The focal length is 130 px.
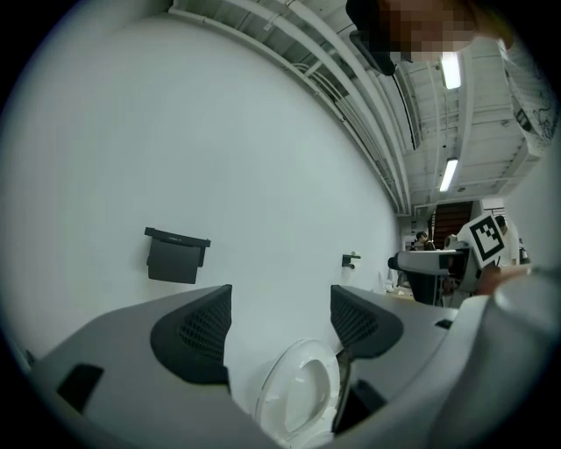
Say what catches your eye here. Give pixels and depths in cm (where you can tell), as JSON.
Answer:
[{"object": "black bracket", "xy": [178, 256], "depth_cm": 28.5}, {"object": "upright seat ring", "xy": [298, 392]}]

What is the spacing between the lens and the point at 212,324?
0.060m

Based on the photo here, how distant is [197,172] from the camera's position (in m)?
0.411

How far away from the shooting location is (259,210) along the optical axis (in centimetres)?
56.4

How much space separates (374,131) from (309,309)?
6.208 ft

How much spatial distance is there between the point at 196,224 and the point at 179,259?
150 millimetres

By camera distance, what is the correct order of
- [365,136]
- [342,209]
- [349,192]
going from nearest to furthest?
[342,209] < [349,192] < [365,136]

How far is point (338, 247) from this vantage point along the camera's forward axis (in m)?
0.958

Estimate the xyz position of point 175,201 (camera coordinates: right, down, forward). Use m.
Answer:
(-0.347, -0.074, 0.364)

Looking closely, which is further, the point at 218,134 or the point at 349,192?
the point at 349,192

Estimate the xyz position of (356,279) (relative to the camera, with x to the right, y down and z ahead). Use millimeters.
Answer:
(738, 551, 1161)

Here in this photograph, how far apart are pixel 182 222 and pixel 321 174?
856 mm

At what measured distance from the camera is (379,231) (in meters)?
1.806

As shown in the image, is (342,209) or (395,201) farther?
(395,201)

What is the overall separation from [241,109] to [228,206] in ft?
1.672

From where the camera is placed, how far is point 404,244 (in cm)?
407.8

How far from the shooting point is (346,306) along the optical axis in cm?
6.9

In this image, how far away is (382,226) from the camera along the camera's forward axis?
6.589ft
